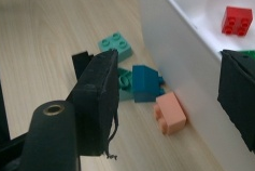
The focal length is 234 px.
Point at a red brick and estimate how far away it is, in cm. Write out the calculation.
Location: (237, 21)
Endpoints: (224, 19), (251, 23)
Size in the image = √((251 - 224)² + (23 - 19)²) = 27 px
Real size ≈ 3.4 cm
Depth = focal length × real size / size in the image = 234 × 3.4 / 27 = 29.5 cm
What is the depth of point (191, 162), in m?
0.232
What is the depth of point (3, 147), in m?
0.063
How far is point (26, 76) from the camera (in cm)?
29.4
